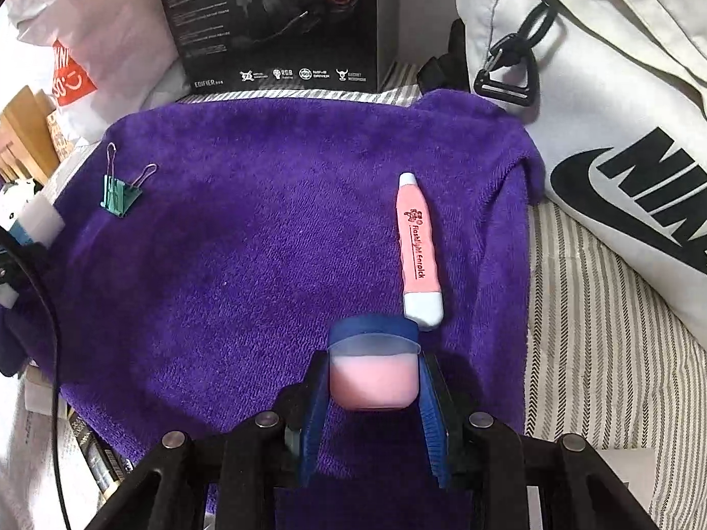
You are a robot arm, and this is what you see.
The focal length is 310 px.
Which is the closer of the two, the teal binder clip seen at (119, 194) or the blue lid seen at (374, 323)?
The blue lid is nearer the lens.
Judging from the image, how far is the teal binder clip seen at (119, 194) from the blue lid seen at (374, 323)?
Roughly 8.3 in in a straight line.
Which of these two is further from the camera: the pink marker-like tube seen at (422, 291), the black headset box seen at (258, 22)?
It would be the black headset box.
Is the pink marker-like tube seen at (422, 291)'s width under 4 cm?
Yes.
